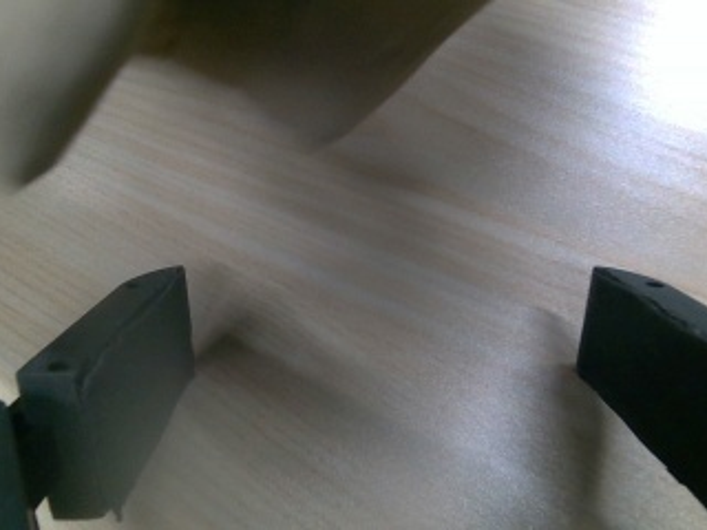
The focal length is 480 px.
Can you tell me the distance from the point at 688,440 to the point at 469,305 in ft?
0.159

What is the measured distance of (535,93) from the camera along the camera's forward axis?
0.142 m

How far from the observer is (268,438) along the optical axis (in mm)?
96

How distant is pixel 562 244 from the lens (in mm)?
119

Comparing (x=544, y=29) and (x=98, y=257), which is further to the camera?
(x=544, y=29)

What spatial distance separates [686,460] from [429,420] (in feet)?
0.142

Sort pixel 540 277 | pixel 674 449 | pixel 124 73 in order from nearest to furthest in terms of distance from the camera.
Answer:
pixel 674 449, pixel 540 277, pixel 124 73

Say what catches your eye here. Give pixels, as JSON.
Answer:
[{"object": "cloth", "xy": [43, 67]}]

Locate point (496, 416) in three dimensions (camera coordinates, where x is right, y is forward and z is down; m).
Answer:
(0.029, 0.099, 0.031)

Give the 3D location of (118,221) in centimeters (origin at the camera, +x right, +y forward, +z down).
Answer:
(-5.9, 11.9, -1.1)

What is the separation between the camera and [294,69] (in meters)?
0.146

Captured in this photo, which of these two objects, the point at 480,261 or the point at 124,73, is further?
the point at 124,73

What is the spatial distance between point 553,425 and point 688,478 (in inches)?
1.15

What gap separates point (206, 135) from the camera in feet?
0.436

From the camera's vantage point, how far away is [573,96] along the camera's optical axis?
0.142 metres

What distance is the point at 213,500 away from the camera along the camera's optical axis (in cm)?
9.1

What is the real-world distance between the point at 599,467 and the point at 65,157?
0.149 metres

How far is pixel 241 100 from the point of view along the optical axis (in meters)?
0.139
